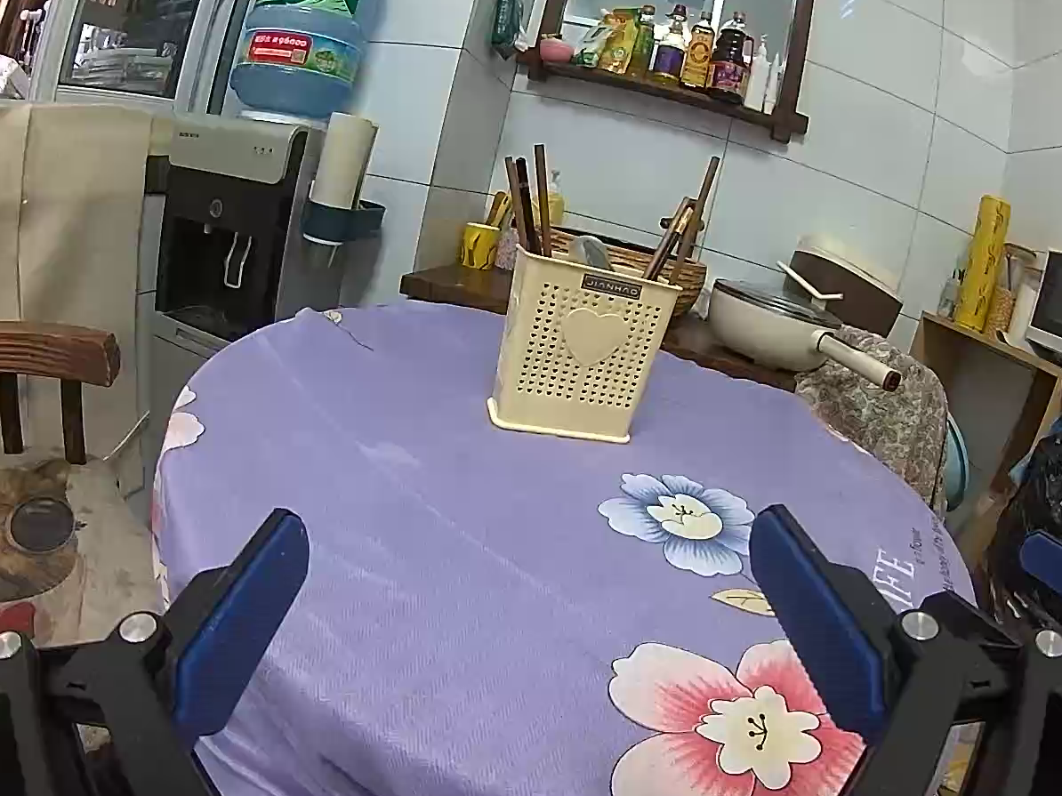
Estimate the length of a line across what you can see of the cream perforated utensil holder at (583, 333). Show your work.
True size ≈ 13.6 cm
Edges: (503, 336), (649, 369)
Size in pixels = √((649 − 503)² + (369 − 336)²) = 150 px
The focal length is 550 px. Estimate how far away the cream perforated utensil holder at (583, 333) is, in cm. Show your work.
Distance = focal length × true size / size in pixels = 550 × 13.6 / 150 = 49.9 cm
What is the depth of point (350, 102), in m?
1.07
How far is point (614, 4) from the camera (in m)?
1.28
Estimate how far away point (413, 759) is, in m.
0.17
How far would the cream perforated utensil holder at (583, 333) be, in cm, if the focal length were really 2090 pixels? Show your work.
Distance = focal length × true size / size in pixels = 2090 × 13.6 / 150 = 189.5 cm
